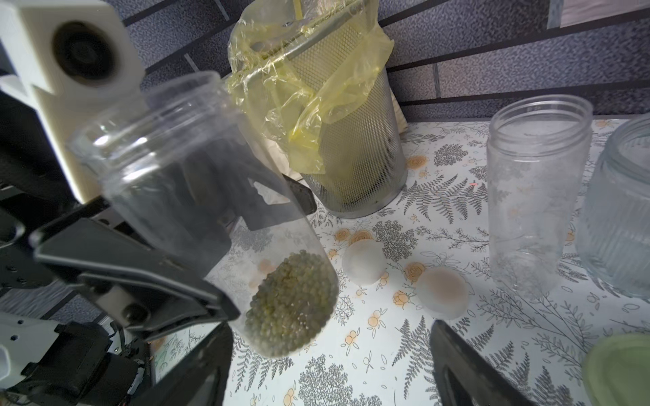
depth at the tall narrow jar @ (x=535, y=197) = 6.6 in
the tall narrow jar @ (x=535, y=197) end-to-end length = 7.4 in
